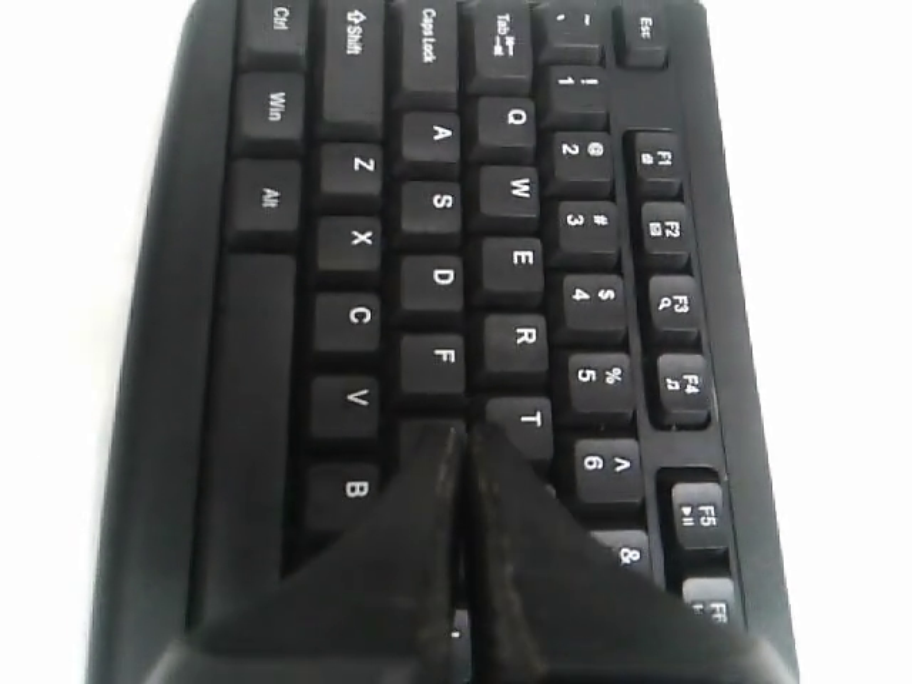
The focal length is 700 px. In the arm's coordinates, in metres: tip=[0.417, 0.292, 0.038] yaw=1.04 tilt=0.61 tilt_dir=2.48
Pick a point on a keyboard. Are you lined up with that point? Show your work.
Keyboard: pixel (448, 213)
Going straight down, the gripper lands at: (447, 505)
Offset right in the picture ≈ -0.001 m
Offset up in the picture ≈ 0.065 m
Picture right, in the arm's axes = (cos(yaw), sin(yaw)) = (cos(1.04), sin(1.04)) = (0.506, 0.862)
Picture up, in the arm's axes = (-sin(yaw), cos(yaw)) = (-0.862, 0.506)
Move = offset right · picture right + offset up · picture up = -0.001 · (0.506, 0.862) + 0.065 · (-0.862, 0.506) = (-0.057, 0.032) m
New position = tip + move = (0.417, 0.292) + (-0.057, 0.032) = (0.360, 0.324) m
Length of the move = √((-0.057)² + 0.032²) = 0.065 m
Lined up (within 0.02 m)? 0.065 ≥ 0.02, so no
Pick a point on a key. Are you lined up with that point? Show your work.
Key: pixel (349, 79)
Going straight down, the gripper lands at: (447, 505)
Offset right in the picture ≈ -0.026 m
Offset up in the picture ≈ 0.100 m
Picture right, in the arm's axes = (cos(yaw), sin(yaw)) = (cos(1.04), sin(1.04)) = (0.506, 0.862)
Picture up, in the arm's axes = (-sin(yaw), cos(yaw)) = (-0.862, 0.506)
Move = offset right · picture right + offset up · picture up = -0.026 · (0.506, 0.862) + 0.100 · (-0.862, 0.506) = (-0.099, 0.028) m
New position = tip + move = (0.417, 0.292) + (-0.099, 0.028) = (0.318, 0.320) m
Length of the move = √((-0.099)² + 0.028²) = 0.103 m
Lined up (within 0.02 m)? 0.103 ≥ 0.02, so no
